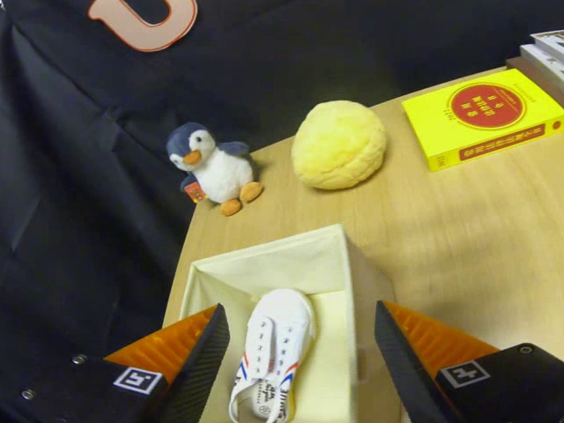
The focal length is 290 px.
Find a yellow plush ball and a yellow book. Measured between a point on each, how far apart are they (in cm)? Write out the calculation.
Yellow plush ball: pixel (341, 135), depth ≈ 42.9 cm
Yellow book: pixel (489, 113), depth ≈ 39.1 cm
Difference across the image ≈ 25.8 cm
Depth difference = 42.9 − 39.1 = 3.8 cm
Total distance = √(difference across the image² + depth difference²) = √(25.8² + 3.8²) = 26.1 cm
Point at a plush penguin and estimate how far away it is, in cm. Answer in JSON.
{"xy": [215, 161], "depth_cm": 55.6}
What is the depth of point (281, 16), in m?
0.527
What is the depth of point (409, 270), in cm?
34.9
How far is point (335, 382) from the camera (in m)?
0.273
